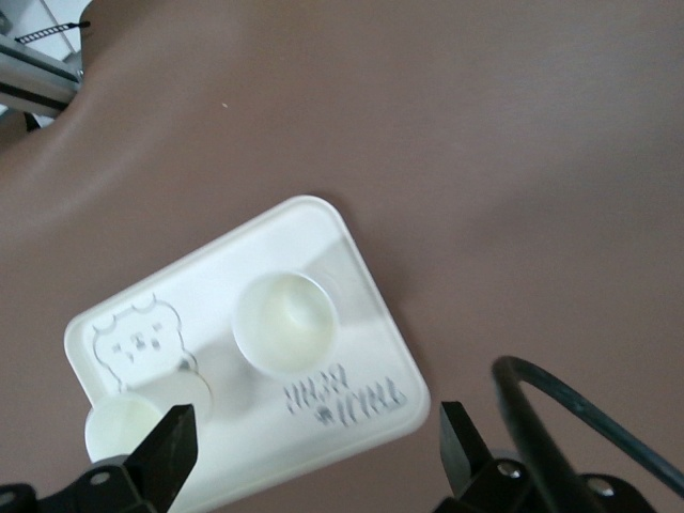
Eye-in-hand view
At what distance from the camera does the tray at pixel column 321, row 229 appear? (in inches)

14.1 in

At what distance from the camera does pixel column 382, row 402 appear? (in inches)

14.2 in

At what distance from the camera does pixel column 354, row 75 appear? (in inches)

13.5 in

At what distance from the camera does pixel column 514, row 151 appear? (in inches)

12.8 in

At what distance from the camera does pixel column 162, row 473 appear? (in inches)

4.8 in

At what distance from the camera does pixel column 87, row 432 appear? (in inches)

13.2 in

